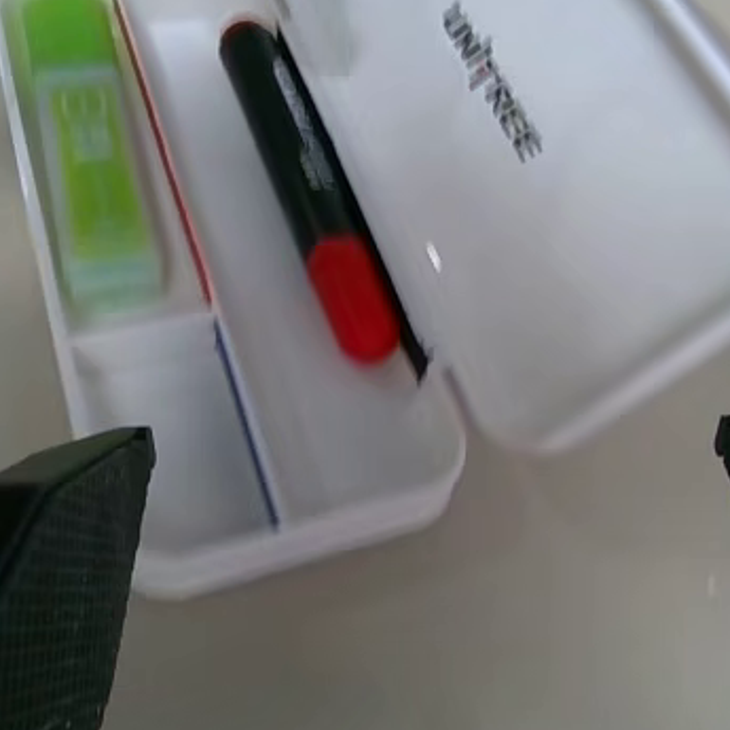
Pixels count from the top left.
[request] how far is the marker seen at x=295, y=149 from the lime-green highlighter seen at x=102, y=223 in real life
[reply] It's about 6.1 cm.
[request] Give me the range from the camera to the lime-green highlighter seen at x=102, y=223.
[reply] Somewhere near 22.8 cm.
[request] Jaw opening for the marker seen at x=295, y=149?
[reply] It's about 2.0 cm across.
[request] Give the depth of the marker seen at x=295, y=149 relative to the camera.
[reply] I'd say 25.0 cm.
